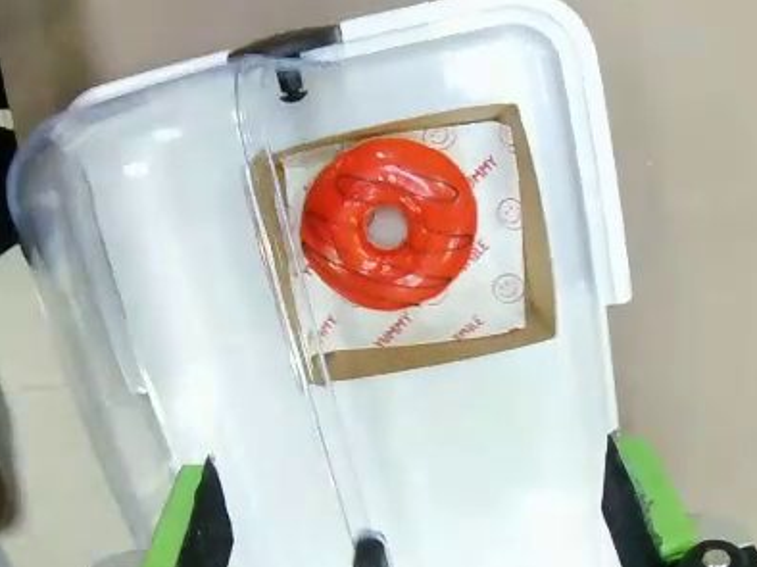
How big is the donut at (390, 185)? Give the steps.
True size ~ 9.1 cm
Edge pixels: (329, 284), (451, 162)
Size in pixels = sqrt((451 - 329)**2 + (284 - 162)**2) = 173 px
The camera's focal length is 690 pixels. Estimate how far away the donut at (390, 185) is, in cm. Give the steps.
Distance = focal length * true size / size in pixels = 690 * 9.1 / 173 = 36.3 cm
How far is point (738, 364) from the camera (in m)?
0.41
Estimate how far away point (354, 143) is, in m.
0.36
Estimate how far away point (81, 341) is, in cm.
37.6
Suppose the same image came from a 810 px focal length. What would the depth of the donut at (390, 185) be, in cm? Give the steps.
Distance = focal length * true size / size in pixels = 810 * 9.1 / 173 = 42.6 cm
